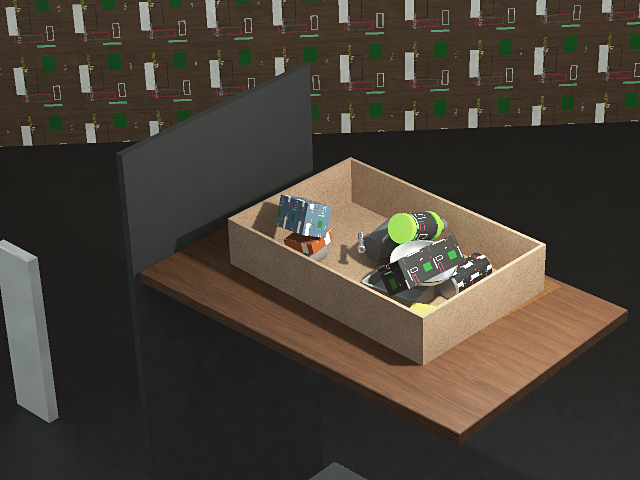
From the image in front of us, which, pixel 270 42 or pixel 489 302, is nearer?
pixel 489 302

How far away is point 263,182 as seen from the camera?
4.188 metres

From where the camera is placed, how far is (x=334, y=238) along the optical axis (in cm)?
404.3

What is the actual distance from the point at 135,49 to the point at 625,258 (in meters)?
1.972

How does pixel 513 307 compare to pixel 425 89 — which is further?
pixel 425 89

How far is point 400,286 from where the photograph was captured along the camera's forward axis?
3.614 metres

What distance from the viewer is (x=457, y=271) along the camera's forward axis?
12.405 ft

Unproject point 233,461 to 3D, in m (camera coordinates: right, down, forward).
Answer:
(-0.226, 0.578, 4.481)

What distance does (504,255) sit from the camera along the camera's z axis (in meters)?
3.867

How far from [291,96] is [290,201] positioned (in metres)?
0.384

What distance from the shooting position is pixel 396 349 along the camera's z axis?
143.17 inches

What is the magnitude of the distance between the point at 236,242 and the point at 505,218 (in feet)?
7.326

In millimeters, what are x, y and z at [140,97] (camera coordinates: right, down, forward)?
(-676, -537, 6464)

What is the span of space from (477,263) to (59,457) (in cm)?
163.9

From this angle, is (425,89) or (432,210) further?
(425,89)

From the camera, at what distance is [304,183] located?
13.251 ft

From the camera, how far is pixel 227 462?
4.463m
